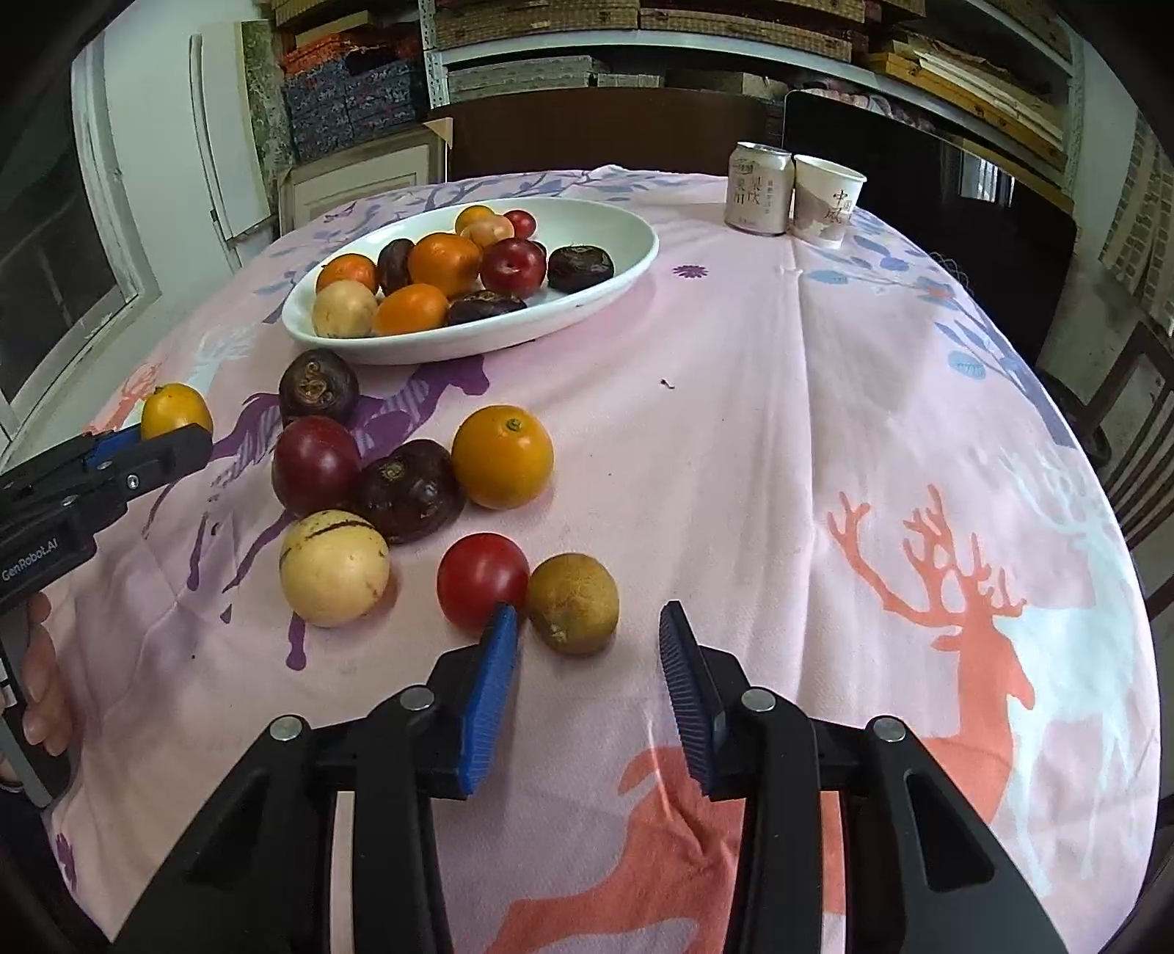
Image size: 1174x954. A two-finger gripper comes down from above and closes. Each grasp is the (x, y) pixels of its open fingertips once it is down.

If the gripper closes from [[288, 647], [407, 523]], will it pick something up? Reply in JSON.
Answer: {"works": false, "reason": "blocked"}

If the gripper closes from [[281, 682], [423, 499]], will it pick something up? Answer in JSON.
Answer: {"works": false, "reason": "blocked"}

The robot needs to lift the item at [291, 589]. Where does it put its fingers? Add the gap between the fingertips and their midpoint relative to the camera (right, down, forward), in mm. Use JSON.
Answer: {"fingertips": [[271, 577], [447, 590]], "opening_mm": 77, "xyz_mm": [-84, 29, 139]}

